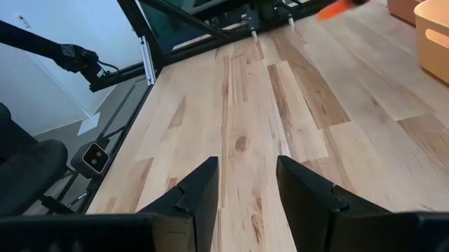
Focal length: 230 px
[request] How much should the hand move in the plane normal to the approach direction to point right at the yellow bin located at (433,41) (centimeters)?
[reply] 24.1 cm right, 5.5 cm up
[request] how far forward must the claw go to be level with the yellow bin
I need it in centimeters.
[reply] Approx. 19.9 cm
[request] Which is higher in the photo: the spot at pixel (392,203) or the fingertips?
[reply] The fingertips
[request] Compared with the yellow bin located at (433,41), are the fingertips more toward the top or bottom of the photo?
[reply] Bottom
